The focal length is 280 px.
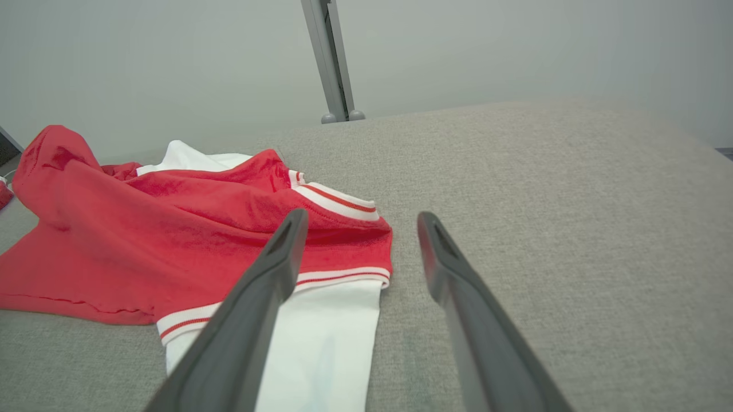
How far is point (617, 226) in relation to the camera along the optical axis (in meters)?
0.20

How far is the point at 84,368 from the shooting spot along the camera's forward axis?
0.588ft

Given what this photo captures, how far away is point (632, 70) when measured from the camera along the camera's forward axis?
55.8cm

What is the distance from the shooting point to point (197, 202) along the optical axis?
0.23m

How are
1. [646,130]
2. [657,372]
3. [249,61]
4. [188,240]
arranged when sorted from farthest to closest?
[249,61] > [646,130] > [188,240] > [657,372]

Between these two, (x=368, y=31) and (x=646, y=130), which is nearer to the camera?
(x=646, y=130)

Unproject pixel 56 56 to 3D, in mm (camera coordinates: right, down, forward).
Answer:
(-727, -343, 610)

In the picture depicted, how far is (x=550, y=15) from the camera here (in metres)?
0.51

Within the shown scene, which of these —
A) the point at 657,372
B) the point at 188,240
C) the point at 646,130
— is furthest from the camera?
the point at 646,130

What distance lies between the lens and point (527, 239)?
0.20 metres

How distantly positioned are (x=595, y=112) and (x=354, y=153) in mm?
290

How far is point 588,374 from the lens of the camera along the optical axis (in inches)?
5.57

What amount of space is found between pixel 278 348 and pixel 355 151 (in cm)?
21.7

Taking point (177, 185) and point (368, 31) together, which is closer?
point (177, 185)

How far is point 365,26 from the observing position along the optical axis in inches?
21.69

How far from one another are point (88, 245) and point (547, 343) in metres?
0.35

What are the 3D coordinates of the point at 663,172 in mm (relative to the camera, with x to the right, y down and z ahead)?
(265, -26, 235)

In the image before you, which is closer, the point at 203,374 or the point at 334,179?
the point at 203,374

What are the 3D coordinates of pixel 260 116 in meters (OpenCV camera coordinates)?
(-0.260, -0.213, 0.692)

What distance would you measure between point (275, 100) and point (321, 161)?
43.2 centimetres

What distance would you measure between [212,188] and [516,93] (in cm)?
64.0

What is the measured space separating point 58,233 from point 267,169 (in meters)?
0.21

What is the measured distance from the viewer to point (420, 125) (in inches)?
14.13
